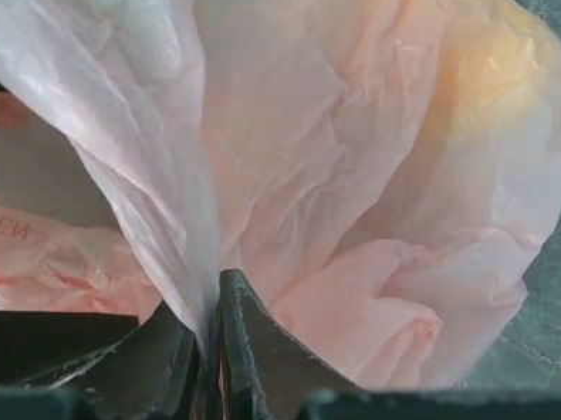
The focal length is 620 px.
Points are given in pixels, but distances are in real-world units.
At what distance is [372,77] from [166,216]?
0.132 metres

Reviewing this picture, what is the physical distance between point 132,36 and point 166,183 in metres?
0.038

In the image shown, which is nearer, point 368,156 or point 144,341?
point 144,341

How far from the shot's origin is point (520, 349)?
263 mm

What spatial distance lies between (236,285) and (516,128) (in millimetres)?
143

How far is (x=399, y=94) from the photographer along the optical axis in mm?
233

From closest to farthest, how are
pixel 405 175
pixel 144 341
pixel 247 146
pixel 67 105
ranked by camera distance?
pixel 144 341
pixel 67 105
pixel 247 146
pixel 405 175

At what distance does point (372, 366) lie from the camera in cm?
21.6

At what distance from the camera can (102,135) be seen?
12.0 cm

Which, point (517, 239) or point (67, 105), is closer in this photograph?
point (67, 105)

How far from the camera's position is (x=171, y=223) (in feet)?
0.414

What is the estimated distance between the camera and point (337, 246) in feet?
0.782

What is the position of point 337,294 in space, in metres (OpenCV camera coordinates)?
(0.020, 0.030, 0.224)

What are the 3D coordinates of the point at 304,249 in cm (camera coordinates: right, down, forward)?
(0.8, 1.5, 23.1)

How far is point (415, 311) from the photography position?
0.219 m

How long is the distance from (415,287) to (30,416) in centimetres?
20.5

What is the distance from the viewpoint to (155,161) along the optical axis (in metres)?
0.128

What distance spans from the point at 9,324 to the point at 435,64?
6.94 inches

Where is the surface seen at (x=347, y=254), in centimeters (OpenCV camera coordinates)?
(2.4, 1.7, 23.4)

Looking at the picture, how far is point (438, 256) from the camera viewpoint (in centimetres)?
23.0

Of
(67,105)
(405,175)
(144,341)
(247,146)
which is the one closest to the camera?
(144,341)

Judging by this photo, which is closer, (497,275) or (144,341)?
(144,341)

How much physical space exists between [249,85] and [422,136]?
7.0 centimetres
